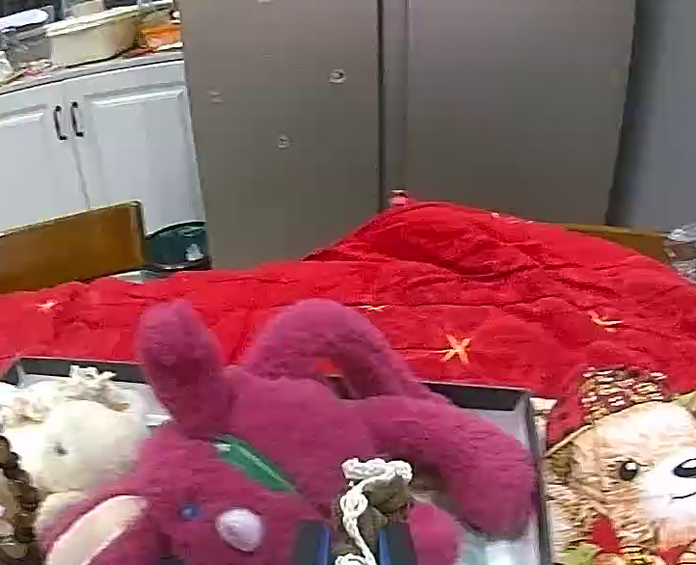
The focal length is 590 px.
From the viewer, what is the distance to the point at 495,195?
1.206m

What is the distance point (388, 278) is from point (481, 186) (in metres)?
0.820

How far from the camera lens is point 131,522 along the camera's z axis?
0.204 meters

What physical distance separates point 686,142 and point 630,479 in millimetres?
906

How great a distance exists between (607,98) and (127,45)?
130.9 centimetres

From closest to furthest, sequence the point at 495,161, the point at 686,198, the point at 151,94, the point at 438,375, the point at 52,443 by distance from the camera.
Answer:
1. the point at 52,443
2. the point at 438,375
3. the point at 686,198
4. the point at 495,161
5. the point at 151,94

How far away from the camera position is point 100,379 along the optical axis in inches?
10.89

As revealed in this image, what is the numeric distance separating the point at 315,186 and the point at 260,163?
0.123m

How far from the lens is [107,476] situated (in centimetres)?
22.2

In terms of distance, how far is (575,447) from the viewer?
0.290 metres

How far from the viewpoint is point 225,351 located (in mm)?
383

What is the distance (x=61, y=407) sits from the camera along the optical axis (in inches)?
9.36

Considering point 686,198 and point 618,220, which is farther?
point 618,220

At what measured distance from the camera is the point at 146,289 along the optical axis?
44.9 centimetres

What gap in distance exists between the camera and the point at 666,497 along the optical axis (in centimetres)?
24.8

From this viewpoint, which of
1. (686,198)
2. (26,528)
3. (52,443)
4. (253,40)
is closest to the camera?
(26,528)

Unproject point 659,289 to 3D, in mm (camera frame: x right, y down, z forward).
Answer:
(241, -2, 416)

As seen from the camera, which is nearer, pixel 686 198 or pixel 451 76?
pixel 686 198

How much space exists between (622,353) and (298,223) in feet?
3.184

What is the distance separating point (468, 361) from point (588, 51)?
0.932m

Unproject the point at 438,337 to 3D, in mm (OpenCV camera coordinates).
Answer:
(59, 36, 386)

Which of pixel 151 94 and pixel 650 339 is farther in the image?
pixel 151 94

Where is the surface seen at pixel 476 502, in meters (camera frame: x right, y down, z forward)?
(0.057, 0.095, 0.241)
